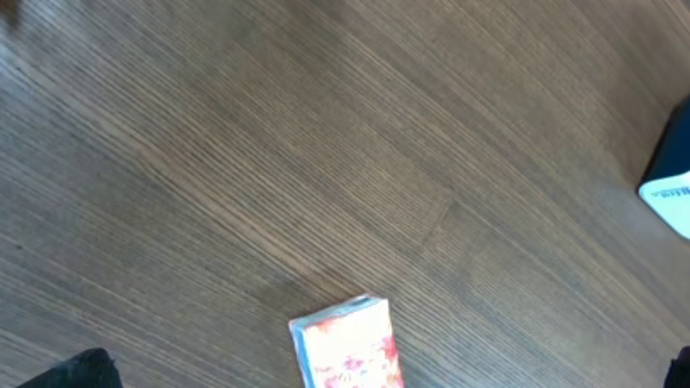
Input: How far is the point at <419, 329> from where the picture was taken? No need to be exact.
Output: around 35 centimetres
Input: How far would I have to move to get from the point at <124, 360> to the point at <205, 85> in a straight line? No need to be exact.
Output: around 15 centimetres
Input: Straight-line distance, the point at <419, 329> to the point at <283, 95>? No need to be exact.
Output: around 17 centimetres
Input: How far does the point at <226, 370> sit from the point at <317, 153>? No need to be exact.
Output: around 13 centimetres
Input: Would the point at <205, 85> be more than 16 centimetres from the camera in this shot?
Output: yes
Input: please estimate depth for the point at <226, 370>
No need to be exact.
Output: around 30 centimetres
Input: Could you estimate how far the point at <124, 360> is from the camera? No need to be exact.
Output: around 28 centimetres
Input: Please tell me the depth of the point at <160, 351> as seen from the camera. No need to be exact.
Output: around 29 centimetres
